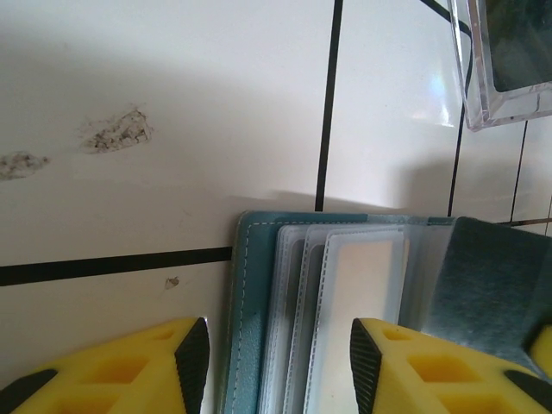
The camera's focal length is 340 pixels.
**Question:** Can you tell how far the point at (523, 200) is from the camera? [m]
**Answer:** approx. 0.255 metres

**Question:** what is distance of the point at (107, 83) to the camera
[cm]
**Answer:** approx. 7.2 centimetres

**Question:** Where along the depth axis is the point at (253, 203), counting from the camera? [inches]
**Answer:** approx. 3.9 inches

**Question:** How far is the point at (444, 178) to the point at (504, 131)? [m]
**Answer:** approx. 0.078 metres

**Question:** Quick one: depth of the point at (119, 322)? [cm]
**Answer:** approx. 8.0 centimetres

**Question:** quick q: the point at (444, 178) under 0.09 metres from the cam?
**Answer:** no

